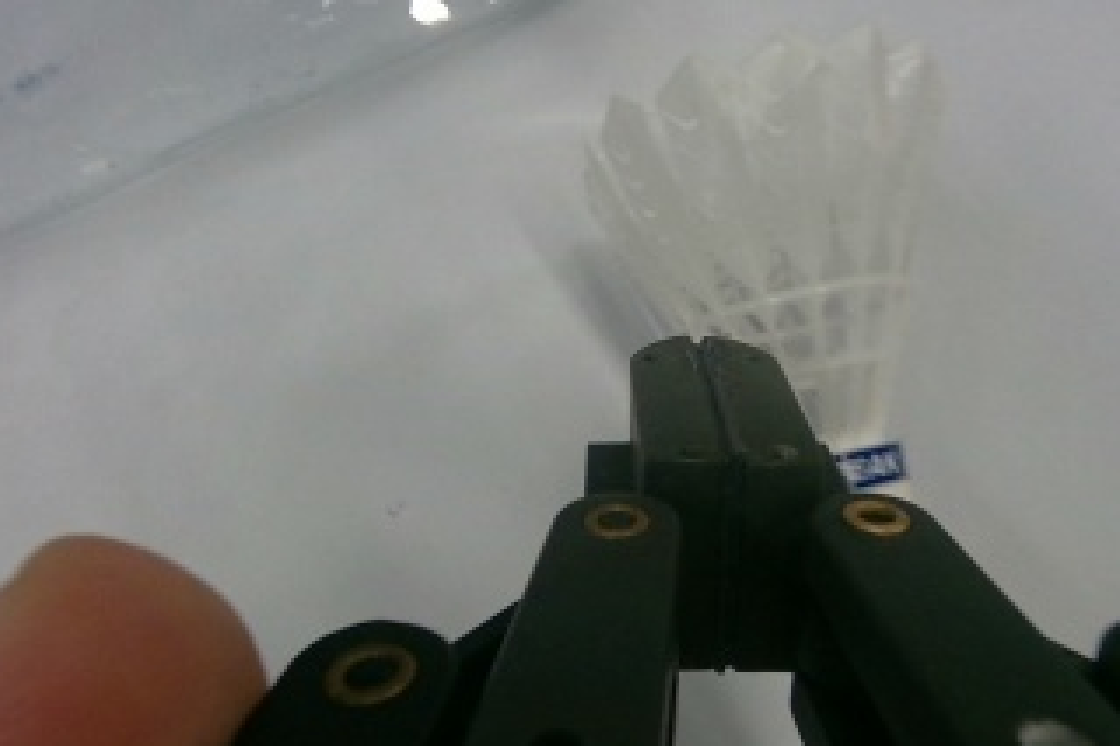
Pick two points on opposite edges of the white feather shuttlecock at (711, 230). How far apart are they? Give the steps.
Real span: about 6.4 cm
Edge pixels: (595, 216), (911, 255)
Span in the image = sqrt((911 - 595)^2 + (255 - 216)^2) = 318 px
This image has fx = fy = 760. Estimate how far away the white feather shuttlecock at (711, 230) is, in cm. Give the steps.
Depth = focal length * real span / span in the image = 760 * 6.4 / 318 = 15.3 cm
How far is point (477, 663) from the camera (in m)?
0.066
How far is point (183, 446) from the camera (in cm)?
14.7
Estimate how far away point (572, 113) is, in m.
0.170
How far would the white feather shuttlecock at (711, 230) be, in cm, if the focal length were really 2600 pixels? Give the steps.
Depth = focal length * real span / span in the image = 2600 * 6.4 / 318 = 52.3 cm
